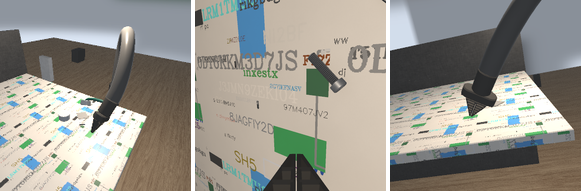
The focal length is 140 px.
distance between pixel (x=206, y=78) and the bolt located at (x=327, y=73) ... 161mm
pixel (x=211, y=144) camera range ... 214mm
point-to-point distance pixel (x=282, y=114)–pixel (x=278, y=131) ... 18mm
